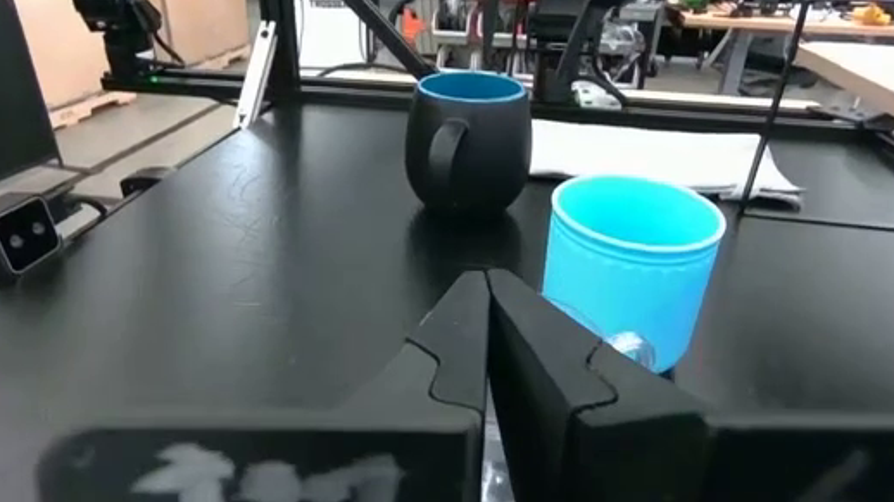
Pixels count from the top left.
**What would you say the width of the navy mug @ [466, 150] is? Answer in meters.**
0.098 m

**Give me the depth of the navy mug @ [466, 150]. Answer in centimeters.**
41.5 cm

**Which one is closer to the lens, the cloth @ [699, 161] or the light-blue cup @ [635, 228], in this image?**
The light-blue cup

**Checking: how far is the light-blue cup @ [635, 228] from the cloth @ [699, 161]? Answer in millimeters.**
292 mm

